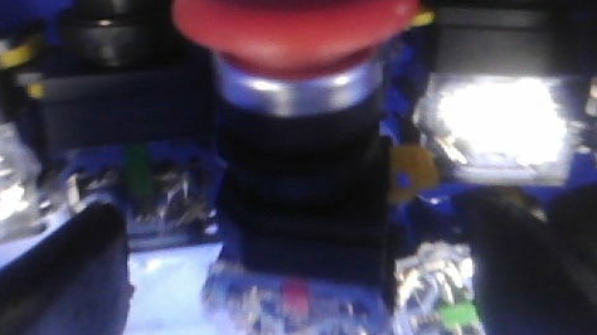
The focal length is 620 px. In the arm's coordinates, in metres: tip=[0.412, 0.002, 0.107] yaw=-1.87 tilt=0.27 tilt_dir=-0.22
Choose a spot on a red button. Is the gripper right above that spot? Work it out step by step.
Red button: pixel (292, 9)
Going straight down, the gripper lands at: (293, 281)
Error right in the image ≈ -0.001 m
Error up in the image ≈ 0.049 m
Image right, in the arm's axes = (cos(yaw), sin(yaw)) = (cos(-1.87), sin(-1.87)) = (-0.295, -0.956)
Image up, in the arm's axes = (-sin(yaw), cos(yaw)) = (0.956, -0.295)
Move = error right * image right + error up * image up = -0.001 * (-0.295, -0.956) + 0.049 * (0.956, -0.295) = (0.047, -0.013) m
New position = tip + move = (0.412, 0.002) + (0.047, -0.013) = (0.459, -0.011) m
Distance to move = sqrt(0.047^2 + (-0.013)^2) = 0.049 m
Lined up (within 0.02 m)? 0.049 >= 0.02, so no
